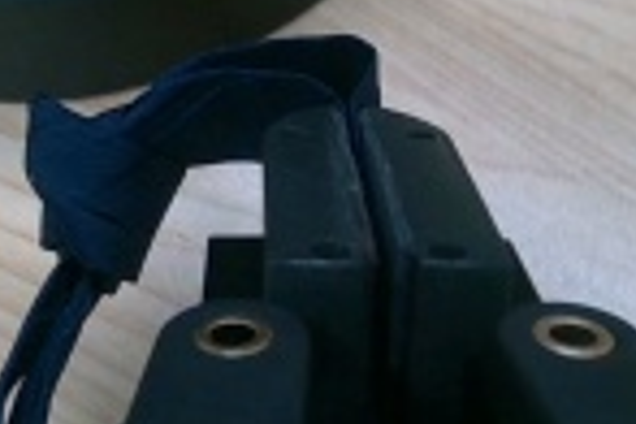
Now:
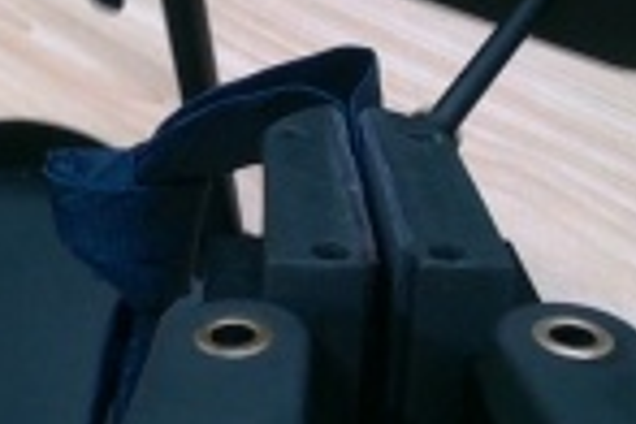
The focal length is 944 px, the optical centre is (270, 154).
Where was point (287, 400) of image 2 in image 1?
on the gripper
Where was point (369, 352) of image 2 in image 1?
on the gripper
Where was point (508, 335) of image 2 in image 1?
on the gripper
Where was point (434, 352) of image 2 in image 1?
on the gripper
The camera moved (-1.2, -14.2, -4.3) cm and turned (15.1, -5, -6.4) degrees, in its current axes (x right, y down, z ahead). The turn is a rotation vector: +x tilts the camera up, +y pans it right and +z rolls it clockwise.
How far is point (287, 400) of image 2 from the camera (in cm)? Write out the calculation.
Same point in image 1: it moves with the camera, so can't triangulate
Depth by eye ≈ 6.5 cm
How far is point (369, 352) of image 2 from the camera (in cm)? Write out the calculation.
Same point in image 1: it moves with the camera, so can't triangulate
Depth by eye ≈ 8.3 cm
